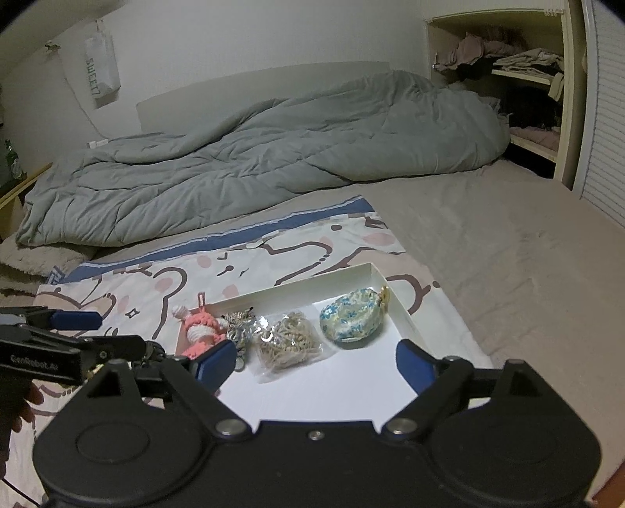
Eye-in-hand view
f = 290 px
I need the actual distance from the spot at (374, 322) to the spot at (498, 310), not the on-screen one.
22.4 cm

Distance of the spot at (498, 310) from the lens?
41.0 cm

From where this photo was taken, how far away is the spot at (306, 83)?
106.1 cm

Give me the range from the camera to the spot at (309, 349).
37.4 cm

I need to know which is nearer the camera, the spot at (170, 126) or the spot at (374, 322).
the spot at (374, 322)

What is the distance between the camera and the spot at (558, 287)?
41.0 cm

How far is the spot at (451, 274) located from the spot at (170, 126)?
122.1 cm

